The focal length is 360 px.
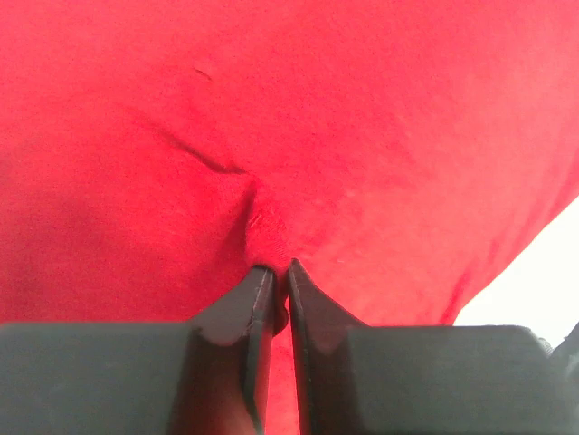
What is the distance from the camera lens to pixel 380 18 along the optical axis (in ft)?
0.58

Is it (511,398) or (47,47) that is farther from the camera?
(47,47)

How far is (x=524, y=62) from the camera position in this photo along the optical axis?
0.730 ft

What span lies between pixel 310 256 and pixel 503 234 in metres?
0.16

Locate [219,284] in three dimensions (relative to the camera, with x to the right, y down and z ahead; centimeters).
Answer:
(-3.3, 3.3, 18.4)

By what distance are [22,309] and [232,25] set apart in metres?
0.15

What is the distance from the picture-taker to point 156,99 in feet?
0.49

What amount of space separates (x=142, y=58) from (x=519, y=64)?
0.735ft

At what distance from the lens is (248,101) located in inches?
6.61

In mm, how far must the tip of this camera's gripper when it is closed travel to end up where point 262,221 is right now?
30

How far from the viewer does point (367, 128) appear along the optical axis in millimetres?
194

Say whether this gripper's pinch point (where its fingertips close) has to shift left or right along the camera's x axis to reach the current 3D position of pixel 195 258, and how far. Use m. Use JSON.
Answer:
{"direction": "left", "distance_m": 0.041}

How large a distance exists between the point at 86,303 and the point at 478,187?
23.9 centimetres

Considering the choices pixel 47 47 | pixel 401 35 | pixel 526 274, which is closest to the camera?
pixel 47 47

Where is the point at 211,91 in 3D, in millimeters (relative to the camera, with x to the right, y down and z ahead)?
(-32, -59, 160)

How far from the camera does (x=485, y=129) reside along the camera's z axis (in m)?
0.22

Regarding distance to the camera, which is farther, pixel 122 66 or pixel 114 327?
pixel 122 66

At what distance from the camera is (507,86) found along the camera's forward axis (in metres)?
0.22

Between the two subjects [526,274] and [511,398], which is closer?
[511,398]

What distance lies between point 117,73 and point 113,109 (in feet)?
0.04

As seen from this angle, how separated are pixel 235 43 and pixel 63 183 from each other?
0.09 m

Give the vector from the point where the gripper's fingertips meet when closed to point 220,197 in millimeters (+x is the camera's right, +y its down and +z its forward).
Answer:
(-28, -29, 19)

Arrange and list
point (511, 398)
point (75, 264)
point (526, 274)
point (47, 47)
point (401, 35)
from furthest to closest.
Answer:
point (526, 274) > point (401, 35) > point (75, 264) > point (47, 47) > point (511, 398)

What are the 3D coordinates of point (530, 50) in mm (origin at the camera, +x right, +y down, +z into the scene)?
(157, -108, 221)

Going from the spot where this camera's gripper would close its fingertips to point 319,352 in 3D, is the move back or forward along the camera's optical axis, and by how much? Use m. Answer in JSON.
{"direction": "back", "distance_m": 0.093}

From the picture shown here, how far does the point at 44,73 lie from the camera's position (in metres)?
0.13

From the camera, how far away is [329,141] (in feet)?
0.62
